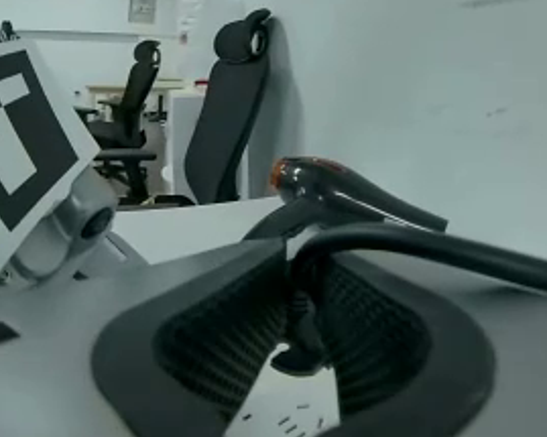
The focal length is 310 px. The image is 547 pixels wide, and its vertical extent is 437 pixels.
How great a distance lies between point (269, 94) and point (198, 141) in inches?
12.85

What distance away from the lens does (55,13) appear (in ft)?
10.256

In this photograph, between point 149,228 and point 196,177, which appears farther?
point 196,177

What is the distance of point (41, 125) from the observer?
10.3 centimetres

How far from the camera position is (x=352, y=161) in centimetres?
57.5

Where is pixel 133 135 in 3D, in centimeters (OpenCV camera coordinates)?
(-95.0, -50.1, 195.6)

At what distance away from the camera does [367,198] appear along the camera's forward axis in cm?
37.0

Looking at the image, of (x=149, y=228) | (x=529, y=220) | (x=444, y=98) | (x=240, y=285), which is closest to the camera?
(x=240, y=285)

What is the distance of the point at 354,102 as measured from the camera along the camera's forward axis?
0.531 metres

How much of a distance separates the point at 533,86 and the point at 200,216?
44.9cm

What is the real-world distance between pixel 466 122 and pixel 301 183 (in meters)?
0.226

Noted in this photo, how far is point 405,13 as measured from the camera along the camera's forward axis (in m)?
0.356

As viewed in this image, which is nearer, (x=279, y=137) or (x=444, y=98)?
(x=444, y=98)

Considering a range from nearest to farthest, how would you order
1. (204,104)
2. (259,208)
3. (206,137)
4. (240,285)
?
(240,285) → (259,208) → (206,137) → (204,104)

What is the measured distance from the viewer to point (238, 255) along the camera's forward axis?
0.375ft

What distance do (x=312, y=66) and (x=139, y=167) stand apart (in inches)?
36.83

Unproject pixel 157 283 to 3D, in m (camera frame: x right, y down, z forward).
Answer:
(-0.032, 0.019, 0.089)

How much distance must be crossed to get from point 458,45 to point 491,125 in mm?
111

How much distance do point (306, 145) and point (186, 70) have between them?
0.810 metres

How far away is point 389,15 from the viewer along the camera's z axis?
38.7 centimetres

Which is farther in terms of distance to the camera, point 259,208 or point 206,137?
point 206,137

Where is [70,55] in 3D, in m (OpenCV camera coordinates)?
(-2.851, -1.931, 3.421)

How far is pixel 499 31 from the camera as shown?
242 millimetres
